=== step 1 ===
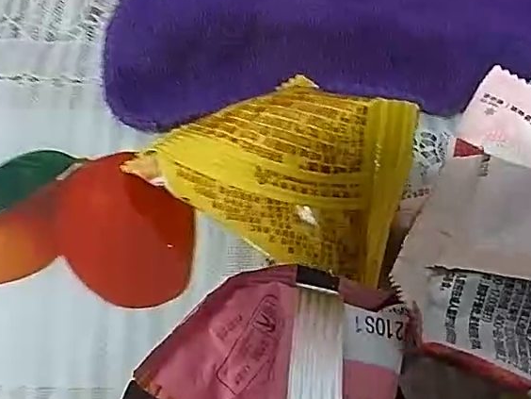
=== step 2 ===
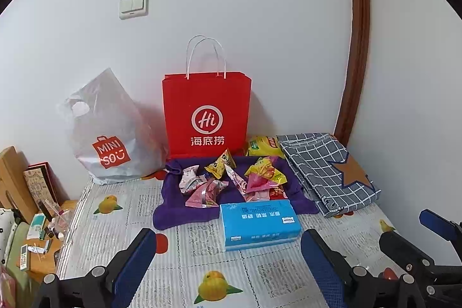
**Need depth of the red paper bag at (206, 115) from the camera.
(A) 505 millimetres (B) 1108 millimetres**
A

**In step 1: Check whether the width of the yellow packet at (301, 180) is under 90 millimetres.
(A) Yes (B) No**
A

